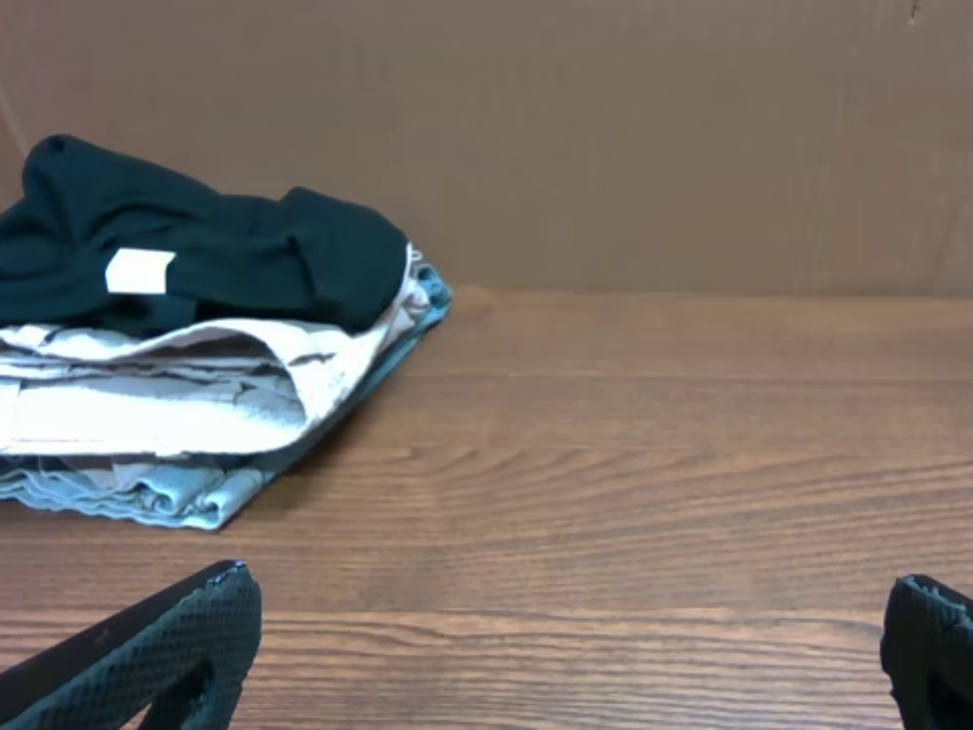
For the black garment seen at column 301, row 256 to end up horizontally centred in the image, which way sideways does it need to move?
Right
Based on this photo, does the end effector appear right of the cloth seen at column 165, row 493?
Yep
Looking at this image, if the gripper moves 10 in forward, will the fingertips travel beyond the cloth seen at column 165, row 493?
Yep
